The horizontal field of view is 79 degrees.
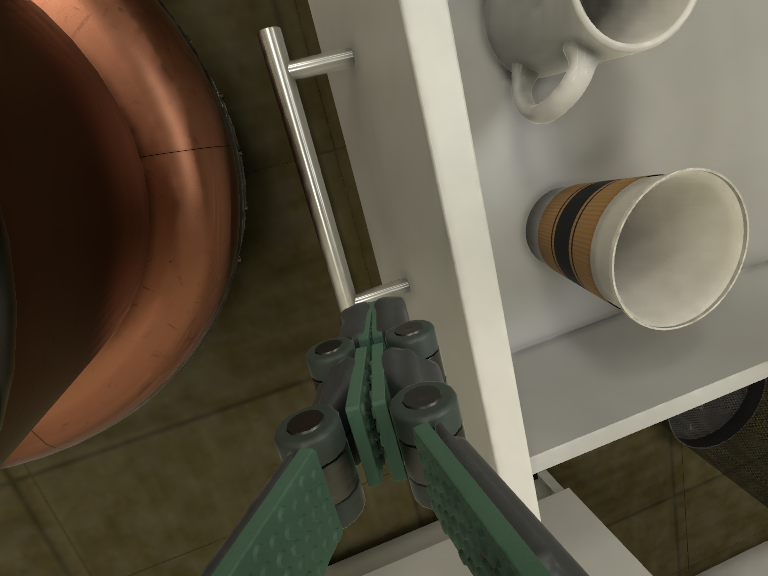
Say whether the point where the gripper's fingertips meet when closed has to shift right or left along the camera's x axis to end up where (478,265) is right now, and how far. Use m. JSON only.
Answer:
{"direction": "right", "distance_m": 0.041}

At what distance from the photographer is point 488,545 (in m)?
0.073

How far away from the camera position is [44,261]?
20.2cm

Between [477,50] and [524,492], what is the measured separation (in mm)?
272

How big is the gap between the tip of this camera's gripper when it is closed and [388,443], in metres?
0.056

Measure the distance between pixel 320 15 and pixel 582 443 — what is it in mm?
299

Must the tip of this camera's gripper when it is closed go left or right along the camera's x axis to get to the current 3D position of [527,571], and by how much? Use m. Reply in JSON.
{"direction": "right", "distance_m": 0.021}

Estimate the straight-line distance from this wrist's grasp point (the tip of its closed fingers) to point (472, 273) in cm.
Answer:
5.3

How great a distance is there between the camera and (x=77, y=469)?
62.9 cm

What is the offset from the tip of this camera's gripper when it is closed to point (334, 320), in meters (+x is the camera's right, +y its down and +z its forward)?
(-0.068, 0.024, 0.497)

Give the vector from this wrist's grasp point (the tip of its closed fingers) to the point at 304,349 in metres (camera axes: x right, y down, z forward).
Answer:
(-0.111, 0.065, 0.496)

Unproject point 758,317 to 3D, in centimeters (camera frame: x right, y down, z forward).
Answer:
(27.2, 2.1, 34.1)

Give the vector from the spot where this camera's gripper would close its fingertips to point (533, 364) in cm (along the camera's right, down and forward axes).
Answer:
(11.5, 3.6, 18.7)

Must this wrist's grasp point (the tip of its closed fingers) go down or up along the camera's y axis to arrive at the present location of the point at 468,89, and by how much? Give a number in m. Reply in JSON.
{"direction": "up", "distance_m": 0.156}

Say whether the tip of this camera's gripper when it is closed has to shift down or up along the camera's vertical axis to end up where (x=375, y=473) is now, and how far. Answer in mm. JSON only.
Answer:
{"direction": "down", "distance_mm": 25}

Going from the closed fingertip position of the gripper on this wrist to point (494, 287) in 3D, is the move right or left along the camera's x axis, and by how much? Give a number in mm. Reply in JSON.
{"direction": "right", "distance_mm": 48}

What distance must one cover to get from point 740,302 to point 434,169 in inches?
12.78

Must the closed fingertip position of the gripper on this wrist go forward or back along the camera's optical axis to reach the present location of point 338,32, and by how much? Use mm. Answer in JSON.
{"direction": "forward", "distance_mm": 87}

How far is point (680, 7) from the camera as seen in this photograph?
24.5 centimetres

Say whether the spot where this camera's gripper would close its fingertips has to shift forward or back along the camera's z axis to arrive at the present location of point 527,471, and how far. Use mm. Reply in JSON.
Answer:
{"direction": "forward", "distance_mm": 58}
